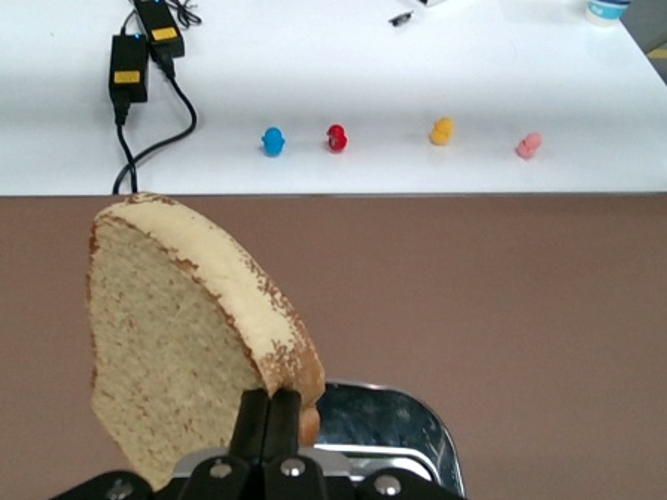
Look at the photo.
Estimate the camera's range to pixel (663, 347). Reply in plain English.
From the viewpoint of this photo, pixel (663, 347) is 0.578 m away.
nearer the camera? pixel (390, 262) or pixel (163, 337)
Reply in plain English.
Of pixel (390, 262) and pixel (163, 337), the lower depth value goes to pixel (163, 337).
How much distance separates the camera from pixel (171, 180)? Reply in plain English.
The distance from the camera to pixel (171, 180) is 0.638 m.
